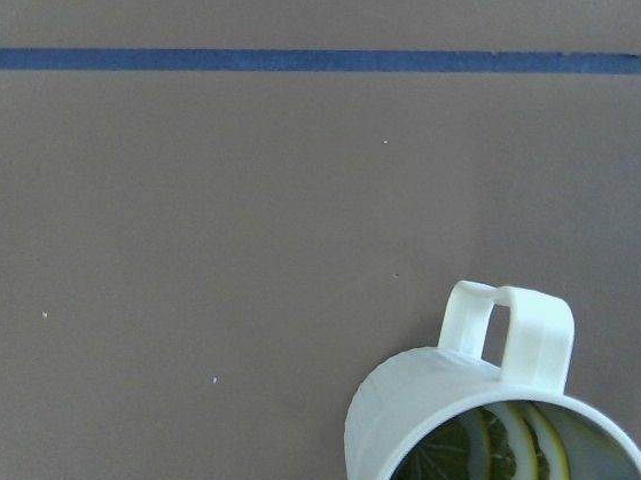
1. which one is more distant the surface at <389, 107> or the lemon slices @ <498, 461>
the surface at <389, 107>
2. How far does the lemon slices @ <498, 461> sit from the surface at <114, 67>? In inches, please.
9.0 inches
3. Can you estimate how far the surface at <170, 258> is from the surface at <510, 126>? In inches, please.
6.4 inches
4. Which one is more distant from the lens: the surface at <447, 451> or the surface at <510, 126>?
the surface at <510, 126>
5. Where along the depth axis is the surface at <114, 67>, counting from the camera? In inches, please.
9.4 inches
